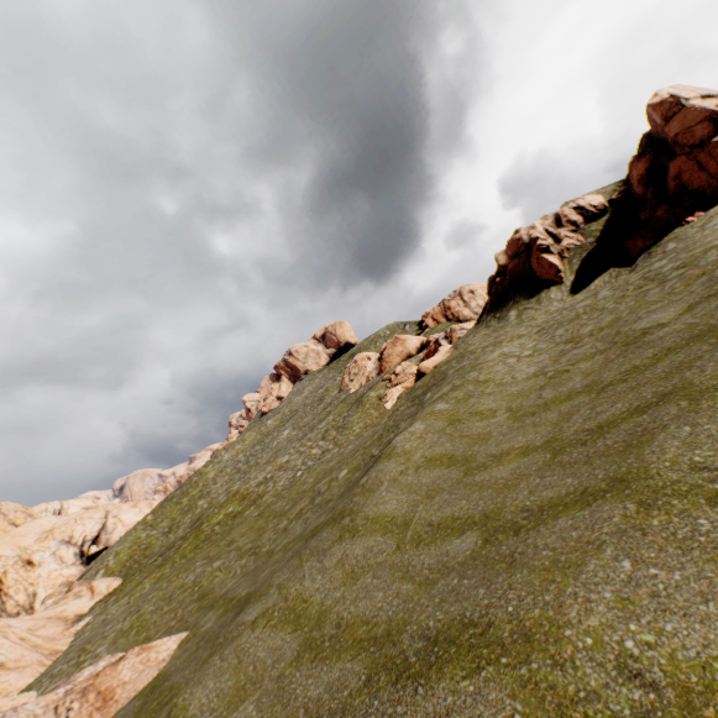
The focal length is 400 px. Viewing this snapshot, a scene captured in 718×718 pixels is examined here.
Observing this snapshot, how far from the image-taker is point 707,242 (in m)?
17.0

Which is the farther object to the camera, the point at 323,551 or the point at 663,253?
the point at 663,253

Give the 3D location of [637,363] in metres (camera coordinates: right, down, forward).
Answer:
(7.82, 0.17, 11.03)

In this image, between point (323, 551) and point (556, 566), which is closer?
point (556, 566)

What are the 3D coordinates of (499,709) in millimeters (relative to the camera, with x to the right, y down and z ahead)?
(1268, 3167, 3463)

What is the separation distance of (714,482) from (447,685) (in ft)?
13.1

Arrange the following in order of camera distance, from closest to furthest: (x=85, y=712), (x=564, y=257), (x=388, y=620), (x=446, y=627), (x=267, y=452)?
(x=446, y=627) < (x=388, y=620) < (x=85, y=712) < (x=564, y=257) < (x=267, y=452)

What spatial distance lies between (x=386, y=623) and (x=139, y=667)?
12805 mm

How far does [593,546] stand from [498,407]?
10.7 meters

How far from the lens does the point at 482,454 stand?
12.2 m

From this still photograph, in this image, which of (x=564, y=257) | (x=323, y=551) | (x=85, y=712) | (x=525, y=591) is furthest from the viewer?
(x=564, y=257)

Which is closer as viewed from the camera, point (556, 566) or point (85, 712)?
point (556, 566)

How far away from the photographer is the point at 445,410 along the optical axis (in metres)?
17.5

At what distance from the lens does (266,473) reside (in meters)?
51.3

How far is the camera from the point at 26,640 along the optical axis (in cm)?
2860

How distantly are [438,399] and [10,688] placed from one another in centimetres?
3160

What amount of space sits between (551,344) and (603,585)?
16.9 metres

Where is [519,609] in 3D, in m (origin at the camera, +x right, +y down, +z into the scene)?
(1.92, 3.02, 4.64)

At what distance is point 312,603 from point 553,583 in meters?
6.64

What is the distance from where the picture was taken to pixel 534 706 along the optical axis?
334cm

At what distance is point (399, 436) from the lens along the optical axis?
16510 mm

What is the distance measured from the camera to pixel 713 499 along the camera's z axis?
14.7ft

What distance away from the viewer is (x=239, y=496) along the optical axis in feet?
159
